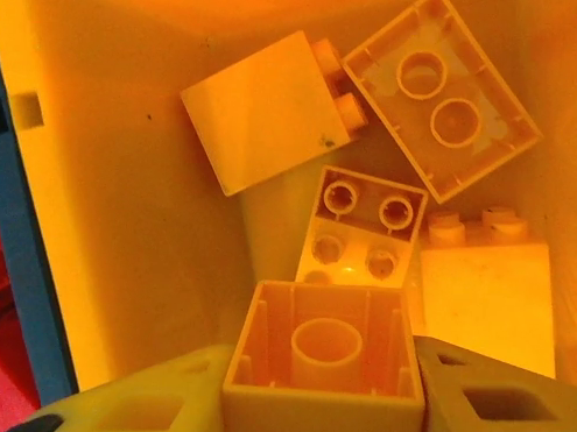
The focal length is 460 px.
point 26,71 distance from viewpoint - 0.087 meters
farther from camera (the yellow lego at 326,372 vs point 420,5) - Point 420,5
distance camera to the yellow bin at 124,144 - 0.105 meters
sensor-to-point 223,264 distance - 0.142 meters
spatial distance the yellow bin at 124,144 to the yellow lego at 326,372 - 0.066 meters
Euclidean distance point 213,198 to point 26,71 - 0.063 meters
